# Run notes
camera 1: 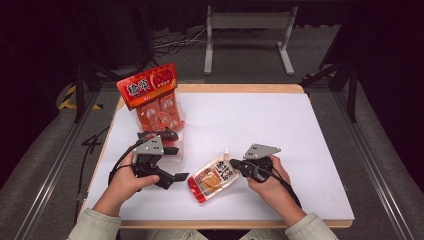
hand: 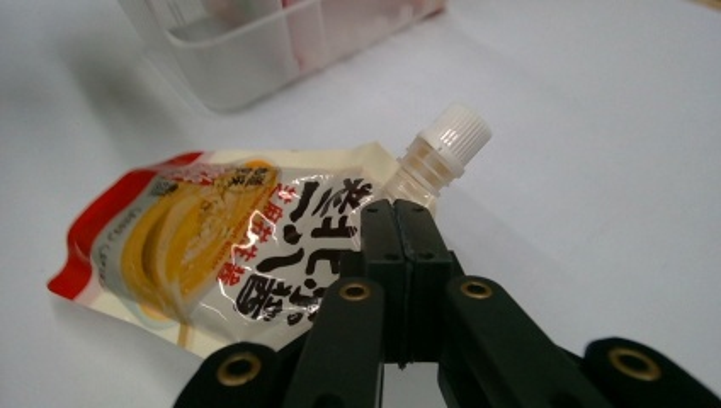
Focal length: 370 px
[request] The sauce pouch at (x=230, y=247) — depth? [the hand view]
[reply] 13.1 centimeters
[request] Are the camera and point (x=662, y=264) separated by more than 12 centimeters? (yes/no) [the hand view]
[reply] yes
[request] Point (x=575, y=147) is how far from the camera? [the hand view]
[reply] 20.6 centimeters
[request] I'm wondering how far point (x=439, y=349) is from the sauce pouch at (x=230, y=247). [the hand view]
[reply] 8.3 centimeters
